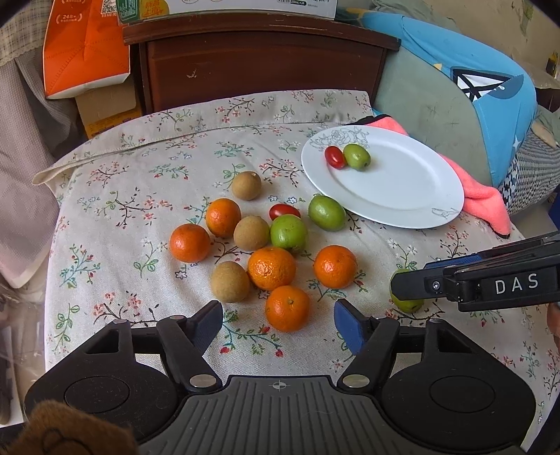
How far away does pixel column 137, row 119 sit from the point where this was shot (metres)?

0.305

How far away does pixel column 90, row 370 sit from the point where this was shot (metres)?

0.051

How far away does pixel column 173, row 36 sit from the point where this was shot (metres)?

0.253

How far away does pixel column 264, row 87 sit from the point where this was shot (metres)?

0.376

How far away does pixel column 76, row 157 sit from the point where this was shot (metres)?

0.268

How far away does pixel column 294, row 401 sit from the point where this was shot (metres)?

0.052

